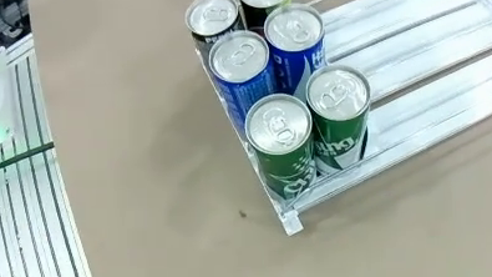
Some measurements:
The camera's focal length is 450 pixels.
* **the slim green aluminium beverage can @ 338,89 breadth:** 4.4 centimeters.
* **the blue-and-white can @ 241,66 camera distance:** 36.1 centimeters.
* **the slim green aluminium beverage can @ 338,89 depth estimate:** 34.7 centimeters.
